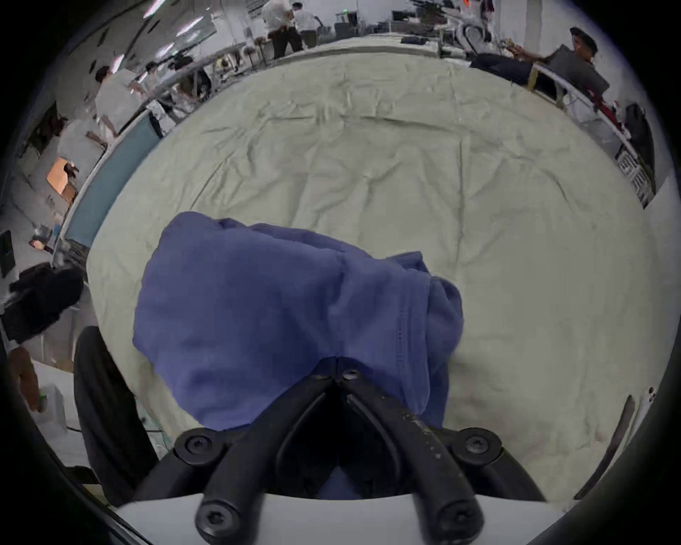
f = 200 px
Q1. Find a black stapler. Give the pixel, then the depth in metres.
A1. This photo doesn't show any black stapler.

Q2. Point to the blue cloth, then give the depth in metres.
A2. <336, 323>, 0.097 m

